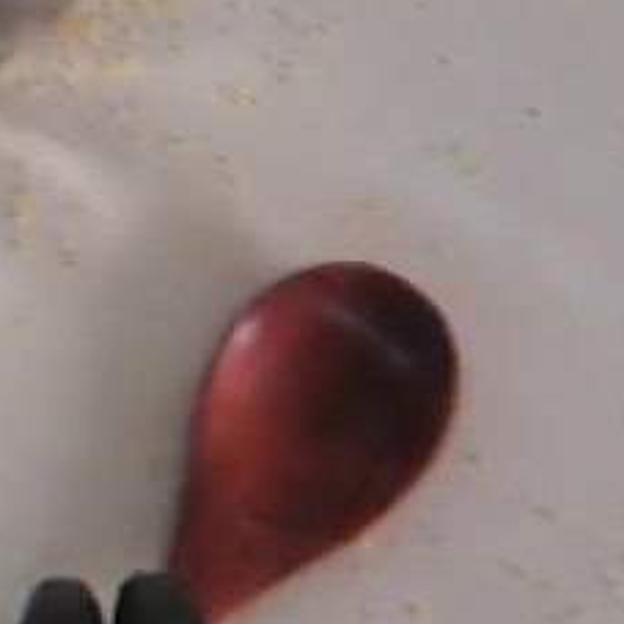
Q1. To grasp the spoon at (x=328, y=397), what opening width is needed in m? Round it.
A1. roughly 0.04 meters

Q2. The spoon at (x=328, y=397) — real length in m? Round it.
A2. roughly 0.06 meters

